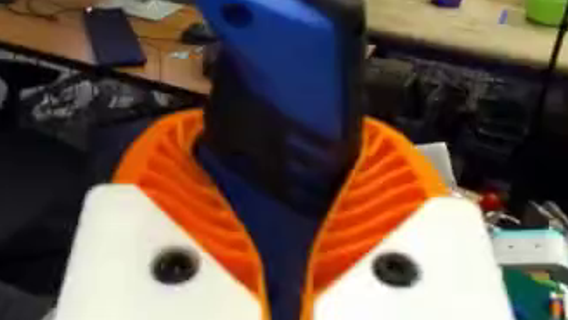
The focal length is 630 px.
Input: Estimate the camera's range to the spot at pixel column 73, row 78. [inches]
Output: About 131.1 inches.
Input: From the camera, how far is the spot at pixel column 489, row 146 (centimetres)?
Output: About 267.6 centimetres.
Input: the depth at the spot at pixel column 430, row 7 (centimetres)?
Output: About 249.4 centimetres.
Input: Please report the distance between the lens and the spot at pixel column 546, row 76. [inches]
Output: About 79.8 inches.
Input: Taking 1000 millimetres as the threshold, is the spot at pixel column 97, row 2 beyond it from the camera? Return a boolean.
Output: True
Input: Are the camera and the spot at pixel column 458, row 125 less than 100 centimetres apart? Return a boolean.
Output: False
